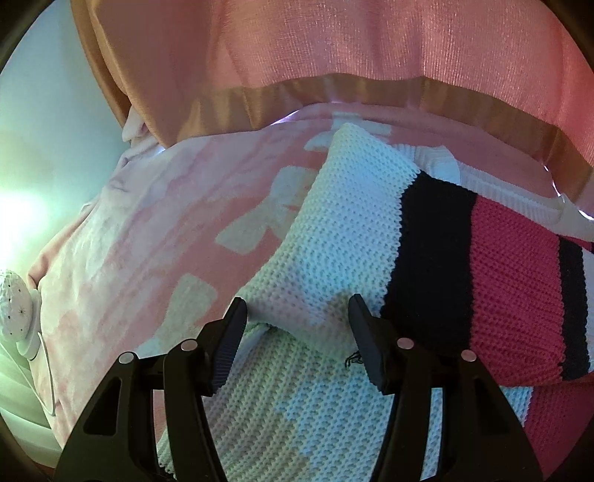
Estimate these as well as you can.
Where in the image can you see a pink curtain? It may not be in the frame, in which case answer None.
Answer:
column 371, row 55
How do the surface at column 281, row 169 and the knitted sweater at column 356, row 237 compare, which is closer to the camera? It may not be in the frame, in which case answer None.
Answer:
The knitted sweater at column 356, row 237
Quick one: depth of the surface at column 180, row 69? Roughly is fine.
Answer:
20 cm
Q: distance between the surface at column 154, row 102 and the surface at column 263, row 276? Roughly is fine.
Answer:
30 cm
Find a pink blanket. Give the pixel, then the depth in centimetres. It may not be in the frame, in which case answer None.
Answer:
column 140, row 237, 21 cm
